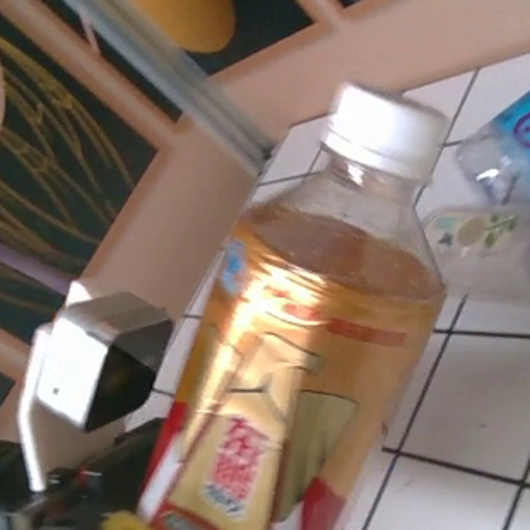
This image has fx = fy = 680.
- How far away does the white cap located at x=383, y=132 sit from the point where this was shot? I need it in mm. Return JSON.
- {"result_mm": 180}
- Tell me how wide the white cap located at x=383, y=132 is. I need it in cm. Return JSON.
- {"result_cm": 2.0}
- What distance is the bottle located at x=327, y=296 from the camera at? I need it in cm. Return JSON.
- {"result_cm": 17.3}
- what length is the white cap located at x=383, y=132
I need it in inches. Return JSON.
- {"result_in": 1.2}
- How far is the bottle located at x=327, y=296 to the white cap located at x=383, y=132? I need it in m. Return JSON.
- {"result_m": 0.047}
